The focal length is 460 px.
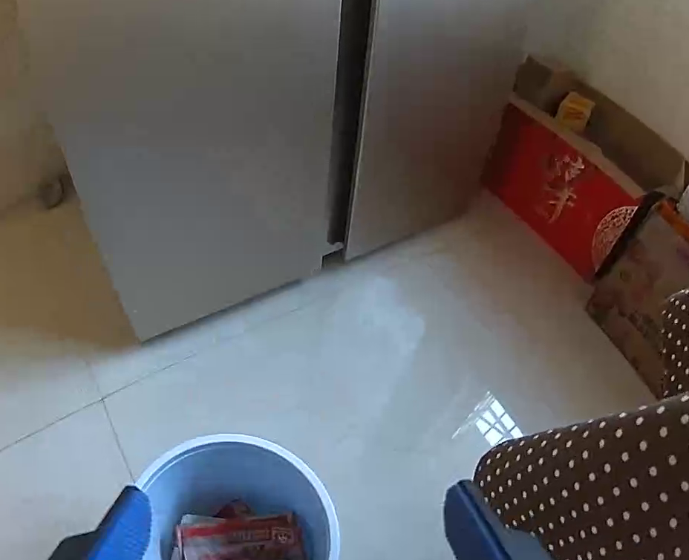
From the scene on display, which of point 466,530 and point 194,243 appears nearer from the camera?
point 466,530

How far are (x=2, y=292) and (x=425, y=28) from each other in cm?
109.3

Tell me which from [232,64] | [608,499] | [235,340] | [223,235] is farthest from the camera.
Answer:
[235,340]

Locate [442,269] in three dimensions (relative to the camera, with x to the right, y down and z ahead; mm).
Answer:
(237, -31, 1096)

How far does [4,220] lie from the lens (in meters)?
1.082

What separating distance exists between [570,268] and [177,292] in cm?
102.1

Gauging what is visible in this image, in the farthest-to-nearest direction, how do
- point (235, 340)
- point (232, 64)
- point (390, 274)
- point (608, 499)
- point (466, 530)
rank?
point (390, 274), point (235, 340), point (232, 64), point (608, 499), point (466, 530)

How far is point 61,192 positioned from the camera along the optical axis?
3.720ft

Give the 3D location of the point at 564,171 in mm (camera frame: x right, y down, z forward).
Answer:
(568, -300, 1068)

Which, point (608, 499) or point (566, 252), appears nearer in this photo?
point (608, 499)

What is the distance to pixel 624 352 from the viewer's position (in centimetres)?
100.0

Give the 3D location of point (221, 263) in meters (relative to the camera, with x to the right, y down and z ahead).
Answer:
(-0.223, -0.034, 0.817)

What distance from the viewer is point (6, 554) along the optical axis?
1.724 feet

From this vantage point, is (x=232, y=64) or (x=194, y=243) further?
(x=194, y=243)

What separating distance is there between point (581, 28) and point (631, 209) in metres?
0.564

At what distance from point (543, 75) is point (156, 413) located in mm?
1221

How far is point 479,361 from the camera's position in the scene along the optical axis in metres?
0.936

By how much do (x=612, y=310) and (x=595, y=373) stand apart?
0.567 ft

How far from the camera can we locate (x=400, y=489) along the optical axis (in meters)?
0.729

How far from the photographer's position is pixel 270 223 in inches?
32.40

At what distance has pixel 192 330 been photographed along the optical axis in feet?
2.926

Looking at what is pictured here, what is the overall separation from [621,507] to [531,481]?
7.6 cm

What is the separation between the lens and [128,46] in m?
0.458
